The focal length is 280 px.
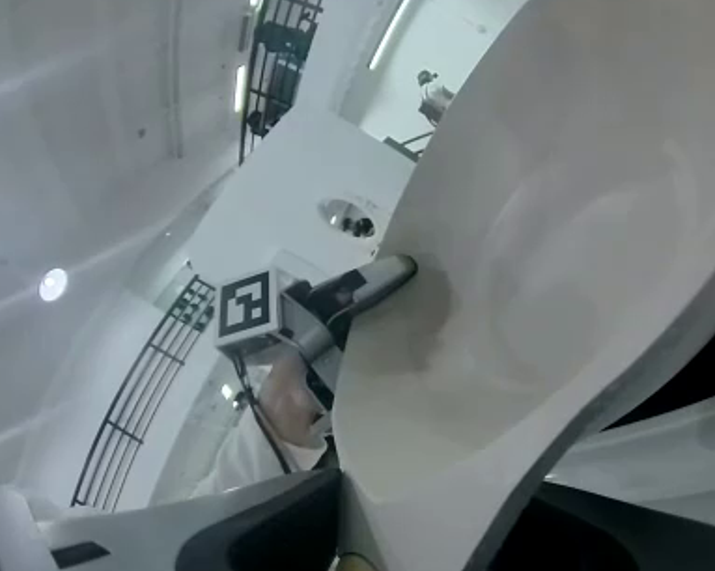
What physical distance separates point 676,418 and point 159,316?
19.739ft

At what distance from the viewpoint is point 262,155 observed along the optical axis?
255.0cm

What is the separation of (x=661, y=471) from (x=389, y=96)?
4.850m

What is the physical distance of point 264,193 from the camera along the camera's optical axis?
2.712 metres

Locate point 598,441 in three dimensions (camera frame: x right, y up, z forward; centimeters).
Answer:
(12.3, -7.9, 9.8)

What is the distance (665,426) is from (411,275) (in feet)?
0.753

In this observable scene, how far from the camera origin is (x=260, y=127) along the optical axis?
436.7 cm

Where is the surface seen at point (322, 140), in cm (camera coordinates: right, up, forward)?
(-32.3, 120.6, 232.8)

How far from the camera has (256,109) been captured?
4.162 meters

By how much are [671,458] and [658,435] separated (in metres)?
0.016

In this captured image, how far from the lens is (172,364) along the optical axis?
178.21 inches

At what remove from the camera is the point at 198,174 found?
574.8 centimetres

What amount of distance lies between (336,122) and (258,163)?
2.754ft

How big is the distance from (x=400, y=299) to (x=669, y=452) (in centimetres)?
23.4

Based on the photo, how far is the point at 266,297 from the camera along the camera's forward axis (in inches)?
10.48

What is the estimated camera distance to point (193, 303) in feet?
16.564

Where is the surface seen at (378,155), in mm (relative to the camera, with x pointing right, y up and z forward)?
(137, 1044, 2224)

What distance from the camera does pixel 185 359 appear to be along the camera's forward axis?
465.4 centimetres
